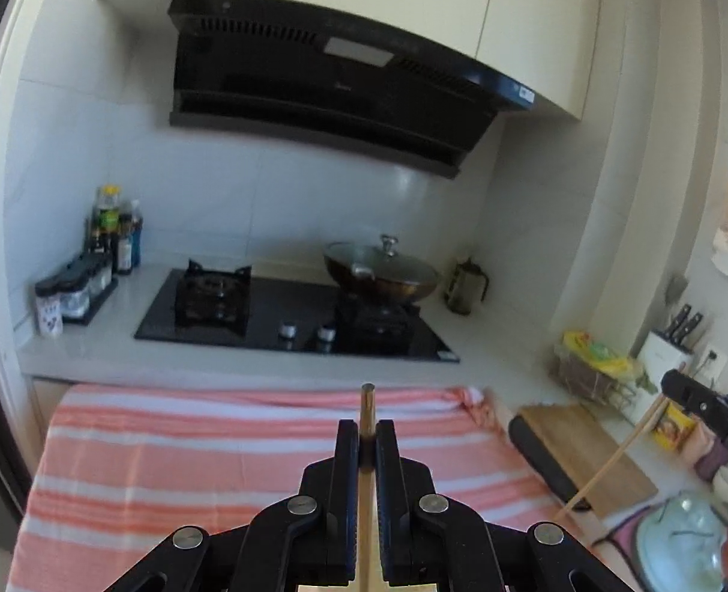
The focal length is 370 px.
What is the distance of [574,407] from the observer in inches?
29.88

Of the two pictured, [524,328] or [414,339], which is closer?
[414,339]

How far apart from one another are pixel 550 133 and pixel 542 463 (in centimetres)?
93.8

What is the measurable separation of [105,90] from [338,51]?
61.6cm

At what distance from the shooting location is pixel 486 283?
47.85 inches

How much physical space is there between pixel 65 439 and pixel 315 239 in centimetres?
92.5

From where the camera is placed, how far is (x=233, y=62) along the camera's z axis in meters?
0.752

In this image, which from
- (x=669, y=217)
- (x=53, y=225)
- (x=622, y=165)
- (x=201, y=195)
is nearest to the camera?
(x=53, y=225)

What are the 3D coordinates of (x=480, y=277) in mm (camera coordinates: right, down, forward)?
(391, -68, 1208)

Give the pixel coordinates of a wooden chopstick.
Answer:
(365, 515)

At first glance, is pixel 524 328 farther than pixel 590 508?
Yes

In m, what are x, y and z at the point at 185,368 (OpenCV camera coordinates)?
(-0.322, 0.124, 0.602)

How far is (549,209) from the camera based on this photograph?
3.208ft

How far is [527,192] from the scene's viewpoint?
1.072 meters

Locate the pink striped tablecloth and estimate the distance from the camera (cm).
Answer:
[186, 479], 43.8 cm

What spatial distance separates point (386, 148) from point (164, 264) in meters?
0.762

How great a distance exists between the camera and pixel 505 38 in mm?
714

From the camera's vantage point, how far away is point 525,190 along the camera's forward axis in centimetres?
108.4

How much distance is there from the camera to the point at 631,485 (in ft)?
1.673
